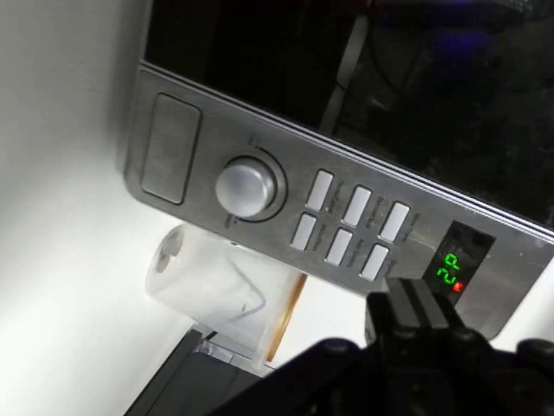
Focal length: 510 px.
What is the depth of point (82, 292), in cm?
34.2
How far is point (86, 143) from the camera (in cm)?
27.4
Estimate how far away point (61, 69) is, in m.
0.230
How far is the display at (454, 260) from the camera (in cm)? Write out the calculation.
Real span: about 2.4 cm
Endpoints: (436, 249), (475, 273)
Span in pixels = sqrt((475 - 436)^2 + (273 - 249)^2) = 46 px
Distance from the camera = focal length * real span / span in pixels = 510 * 2.4 / 46 = 26.6 cm
